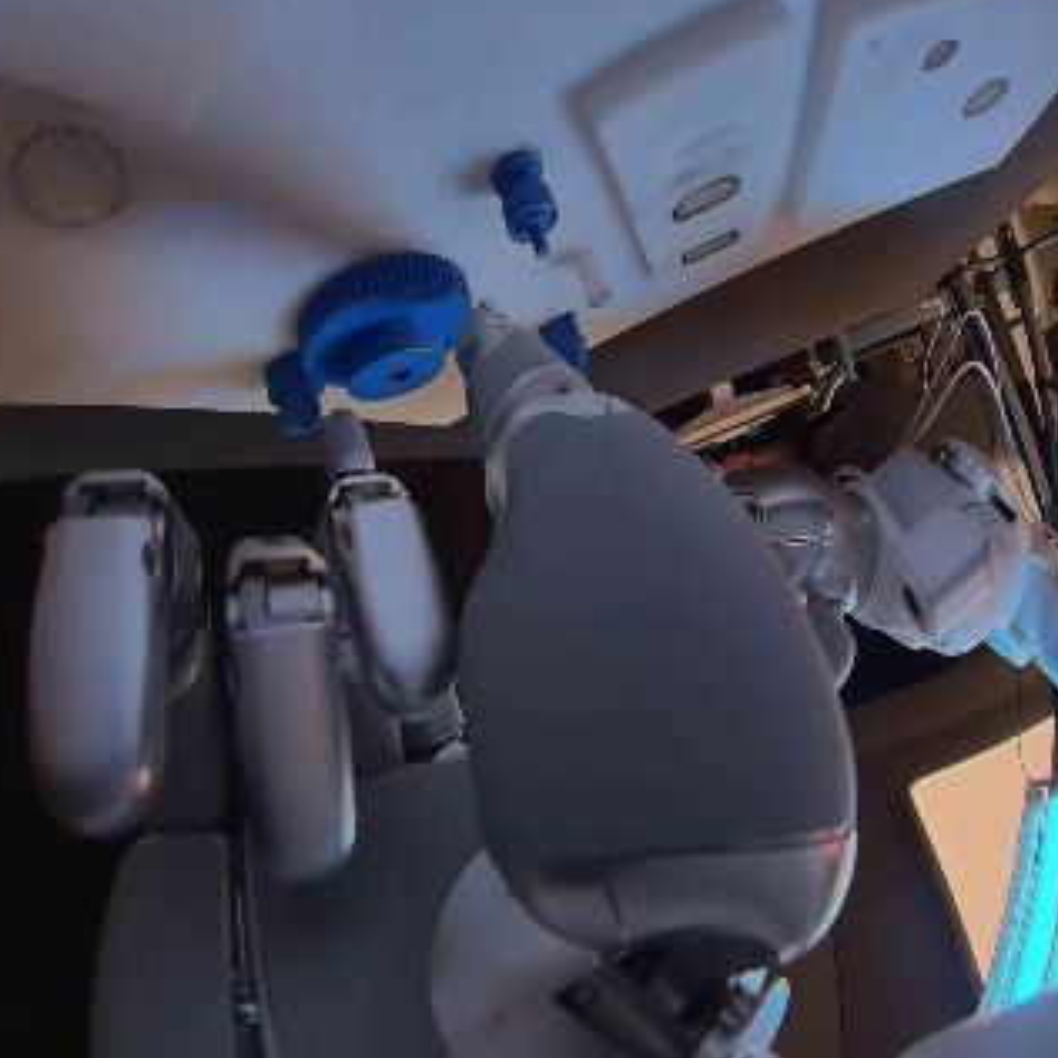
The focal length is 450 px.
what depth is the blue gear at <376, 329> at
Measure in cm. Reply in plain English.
The distance from the camera to the blue gear at <376, 329> is 13.7 centimeters.

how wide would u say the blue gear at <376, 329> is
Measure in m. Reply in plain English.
The width across the blue gear at <376, 329> works out to 0.055 meters.

